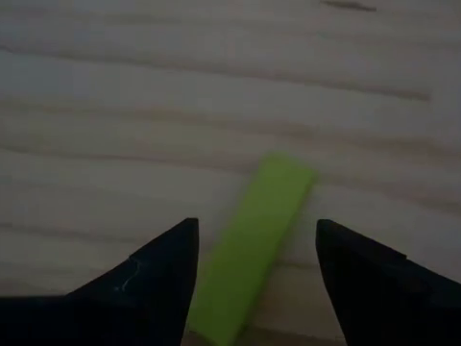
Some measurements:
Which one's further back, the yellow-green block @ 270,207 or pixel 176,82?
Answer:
pixel 176,82
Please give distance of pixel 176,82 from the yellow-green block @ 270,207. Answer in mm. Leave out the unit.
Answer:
85
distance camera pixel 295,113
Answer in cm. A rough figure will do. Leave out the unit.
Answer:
15
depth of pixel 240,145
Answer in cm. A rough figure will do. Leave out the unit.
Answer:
15
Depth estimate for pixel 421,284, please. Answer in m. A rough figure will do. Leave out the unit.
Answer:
0.06
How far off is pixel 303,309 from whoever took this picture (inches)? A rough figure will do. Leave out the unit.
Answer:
5
